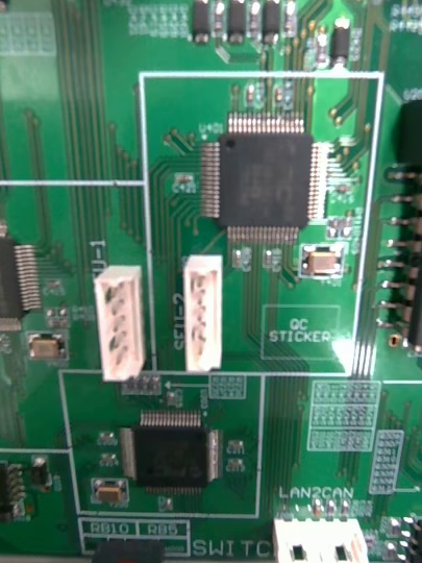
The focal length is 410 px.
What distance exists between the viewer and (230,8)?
0.041 m

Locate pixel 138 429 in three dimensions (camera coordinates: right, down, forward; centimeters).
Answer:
(-1.0, 2.0, 5.4)

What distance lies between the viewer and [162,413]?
5.4 cm

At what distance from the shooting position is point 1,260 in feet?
0.158

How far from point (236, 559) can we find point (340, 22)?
0.072m

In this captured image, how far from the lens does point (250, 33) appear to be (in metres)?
0.041

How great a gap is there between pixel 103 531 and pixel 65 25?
6.6 centimetres

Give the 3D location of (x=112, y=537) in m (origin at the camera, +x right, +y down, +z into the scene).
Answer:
(-0.015, 0.039, 0.061)

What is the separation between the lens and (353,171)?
44mm

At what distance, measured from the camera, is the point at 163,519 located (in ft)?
0.196

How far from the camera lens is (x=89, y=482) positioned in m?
0.058

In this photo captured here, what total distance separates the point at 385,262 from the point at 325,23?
0.026 metres

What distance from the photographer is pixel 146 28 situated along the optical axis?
4.1 centimetres

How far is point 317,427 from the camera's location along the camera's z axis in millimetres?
54

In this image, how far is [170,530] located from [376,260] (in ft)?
0.160

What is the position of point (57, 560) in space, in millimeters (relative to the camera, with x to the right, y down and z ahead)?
(-24, 43, 63)
